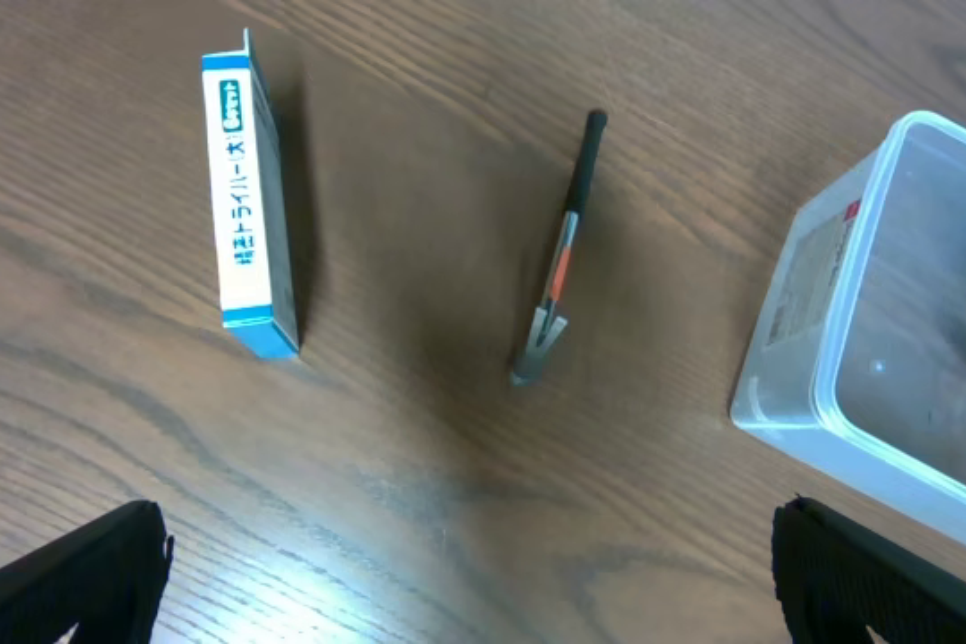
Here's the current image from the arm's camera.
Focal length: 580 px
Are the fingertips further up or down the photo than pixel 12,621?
The fingertips are further up in the photo.
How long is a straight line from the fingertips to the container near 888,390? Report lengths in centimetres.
Approximately 37.6 centimetres.
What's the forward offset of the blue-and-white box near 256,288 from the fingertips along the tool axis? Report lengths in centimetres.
15.7 centimetres in the pointing direction.
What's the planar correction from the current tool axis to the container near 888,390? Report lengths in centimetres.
The sideways and vertical offset from the gripper's axis to the container near 888,390 is 25.6 centimetres right and 12.9 centimetres down.
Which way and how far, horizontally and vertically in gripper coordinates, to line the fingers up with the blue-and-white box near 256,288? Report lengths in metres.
The gripper should go 0.098 metres left and 0.023 metres down.
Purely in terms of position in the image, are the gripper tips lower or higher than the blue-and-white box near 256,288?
In the image, the gripper tips appear lower than the blue-and-white box near 256,288.
